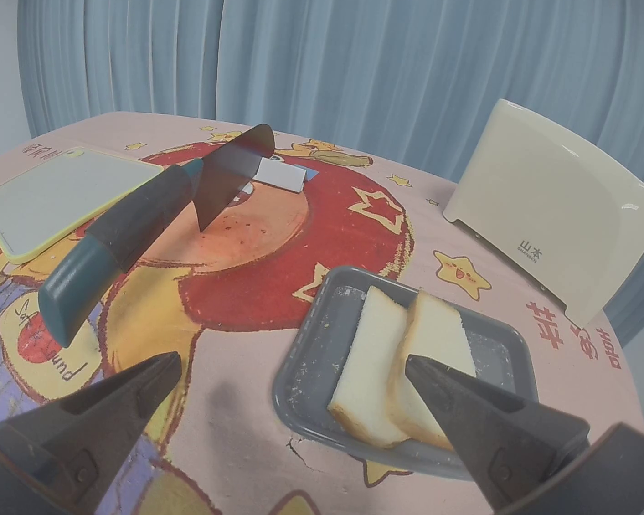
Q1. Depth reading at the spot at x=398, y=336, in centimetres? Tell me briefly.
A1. Estimated at 13.0 centimeters.

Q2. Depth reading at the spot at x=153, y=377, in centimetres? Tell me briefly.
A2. Estimated at 6.7 centimeters.

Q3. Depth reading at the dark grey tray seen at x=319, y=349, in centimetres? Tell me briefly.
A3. Estimated at 12.4 centimeters.

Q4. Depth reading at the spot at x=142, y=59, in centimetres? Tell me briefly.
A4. Estimated at 78.6 centimeters.

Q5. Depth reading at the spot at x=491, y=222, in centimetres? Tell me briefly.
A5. Estimated at 24.1 centimeters.

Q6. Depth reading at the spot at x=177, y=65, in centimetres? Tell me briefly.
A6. Estimated at 77.1 centimeters.

